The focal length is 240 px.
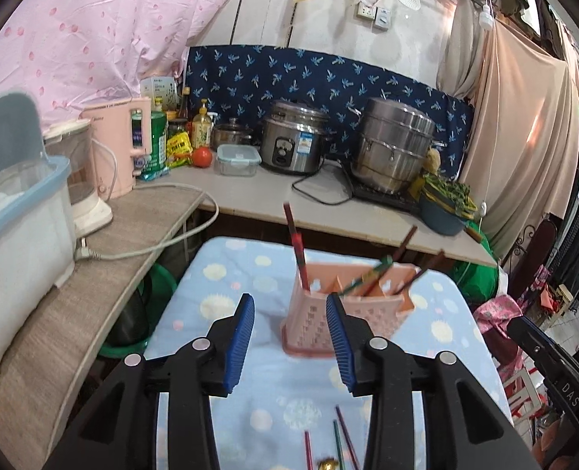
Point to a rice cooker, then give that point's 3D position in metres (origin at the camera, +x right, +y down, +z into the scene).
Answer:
(292, 144), at (0.012, -0.315, 0.789)

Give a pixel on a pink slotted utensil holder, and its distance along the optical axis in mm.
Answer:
[311, 319], 286 mm

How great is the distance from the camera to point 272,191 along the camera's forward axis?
0.731 meters

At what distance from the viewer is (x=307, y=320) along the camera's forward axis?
0.287m

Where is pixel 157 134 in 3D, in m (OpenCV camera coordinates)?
(-0.396, -0.302, 0.587)

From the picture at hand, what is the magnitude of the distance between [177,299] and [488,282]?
3.916 feet

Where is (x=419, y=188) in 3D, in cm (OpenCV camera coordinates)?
(52.0, -18.8, 83.6)

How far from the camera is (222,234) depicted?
696 mm

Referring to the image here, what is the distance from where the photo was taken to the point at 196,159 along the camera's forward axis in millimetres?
772

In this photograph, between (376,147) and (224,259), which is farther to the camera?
(376,147)

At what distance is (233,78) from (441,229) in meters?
1.091

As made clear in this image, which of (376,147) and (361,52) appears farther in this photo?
(361,52)

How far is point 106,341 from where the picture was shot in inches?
15.32

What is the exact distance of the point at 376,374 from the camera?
2.53 inches

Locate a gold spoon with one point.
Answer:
[327, 469]

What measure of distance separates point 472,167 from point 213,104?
4.355ft

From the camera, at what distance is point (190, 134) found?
870mm

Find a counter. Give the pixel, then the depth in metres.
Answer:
[250,194], 0.679 metres

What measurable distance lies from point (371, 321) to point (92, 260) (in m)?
0.467

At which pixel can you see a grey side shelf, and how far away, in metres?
(95,276), 0.290 metres

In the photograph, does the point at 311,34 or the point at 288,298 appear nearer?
the point at 288,298

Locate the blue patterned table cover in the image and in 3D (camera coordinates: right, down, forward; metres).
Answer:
(250,287), at (-0.075, 0.101, 0.444)

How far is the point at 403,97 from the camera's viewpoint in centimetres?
89.2
